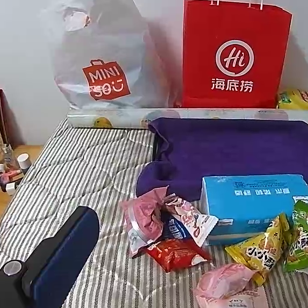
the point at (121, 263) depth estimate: 13.3 inches.
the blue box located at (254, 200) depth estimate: 13.2 inches.
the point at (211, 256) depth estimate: 13.2 inches.
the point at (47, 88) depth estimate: 30.1 inches.
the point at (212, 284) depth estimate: 10.9 inches.
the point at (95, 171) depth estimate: 19.6 inches.
